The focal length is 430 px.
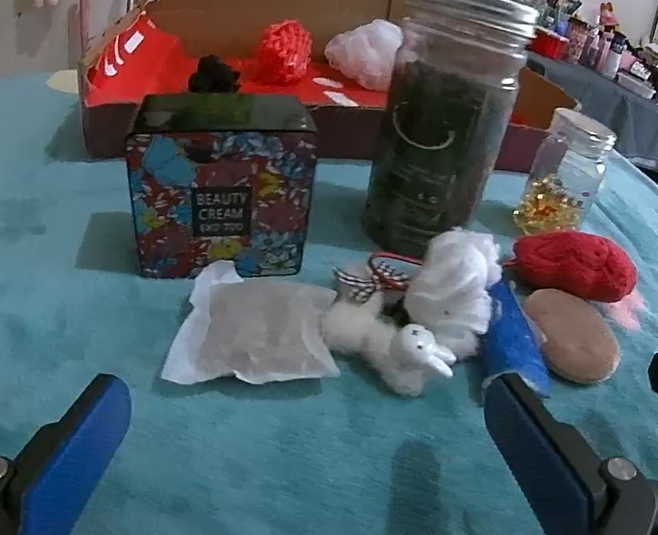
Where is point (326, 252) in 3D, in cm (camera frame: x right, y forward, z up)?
(-0.1, 19.9, 0.7)

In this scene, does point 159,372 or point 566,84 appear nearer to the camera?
point 159,372

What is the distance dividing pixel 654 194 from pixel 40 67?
5.144 ft

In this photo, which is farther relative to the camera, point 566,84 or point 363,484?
point 566,84

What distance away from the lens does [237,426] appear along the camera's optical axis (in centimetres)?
12.4

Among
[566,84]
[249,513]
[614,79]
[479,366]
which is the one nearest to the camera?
[249,513]

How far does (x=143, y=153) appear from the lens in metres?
0.131

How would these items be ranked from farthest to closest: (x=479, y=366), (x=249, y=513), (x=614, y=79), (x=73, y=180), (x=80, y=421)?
(x=614, y=79), (x=73, y=180), (x=479, y=366), (x=249, y=513), (x=80, y=421)

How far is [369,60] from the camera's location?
1.282 feet

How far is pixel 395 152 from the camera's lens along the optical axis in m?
0.183

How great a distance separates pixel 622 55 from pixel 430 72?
143.0cm

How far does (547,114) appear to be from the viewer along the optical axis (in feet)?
1.038

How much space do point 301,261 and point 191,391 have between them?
7.4 cm

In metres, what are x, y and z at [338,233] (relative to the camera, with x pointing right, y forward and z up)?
(0.005, 0.213, 0.017)

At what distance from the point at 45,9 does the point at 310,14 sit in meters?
1.118

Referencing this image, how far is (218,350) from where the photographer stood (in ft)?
0.437

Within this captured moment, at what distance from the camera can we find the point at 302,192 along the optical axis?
15.8 cm

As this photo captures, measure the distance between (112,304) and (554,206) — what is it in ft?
0.763

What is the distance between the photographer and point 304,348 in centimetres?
13.7

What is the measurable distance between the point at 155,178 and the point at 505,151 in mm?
257

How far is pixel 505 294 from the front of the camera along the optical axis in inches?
6.76

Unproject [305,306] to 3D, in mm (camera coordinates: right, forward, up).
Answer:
(-8, 151, -14)

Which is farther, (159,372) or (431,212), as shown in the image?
(431,212)
